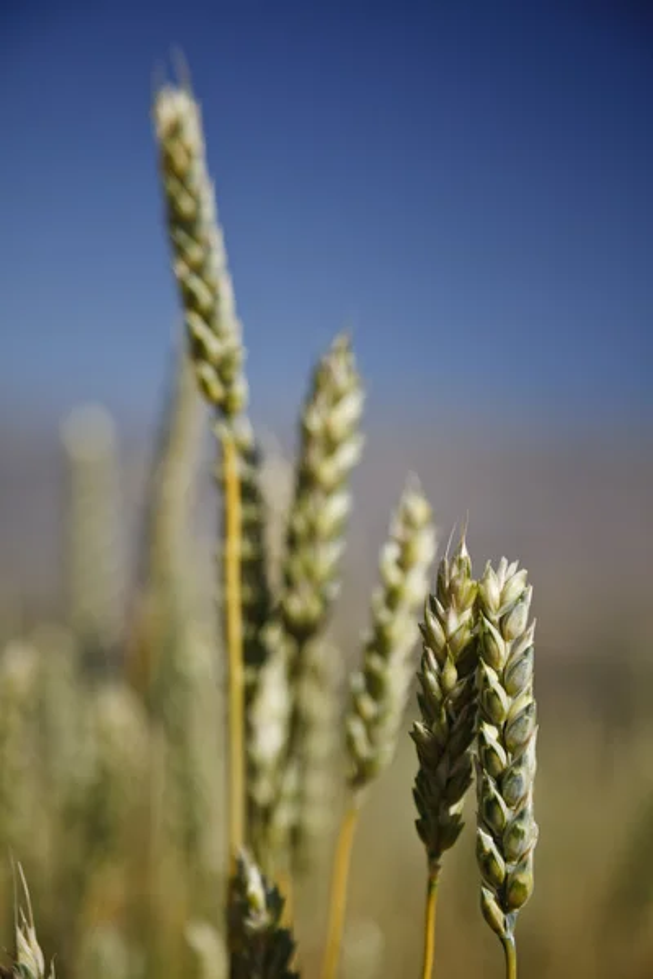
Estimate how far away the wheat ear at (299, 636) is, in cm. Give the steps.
Edges: (336, 337), (272, 869)
Actual size ~ 15.3 cm
Apparent size = sqrt((336 - 272)**2 + (869 - 337)**2) = 536 px
Focal length ~ 1990 px
Distance from the camera = focal length * actual size / apparent size = 1990 * 15.3 / 536 = 56.8 cm
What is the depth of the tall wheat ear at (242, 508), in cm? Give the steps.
Edges: (183, 87), (262, 817)
Actual size ~ 20.6 cm
Apparent size = sqrt((262 - 183)**2 + (817 - 87)**2) = 734 px
Distance from the camera = focal length * actual size / apparent size = 1990 * 20.6 / 734 = 55.9 cm
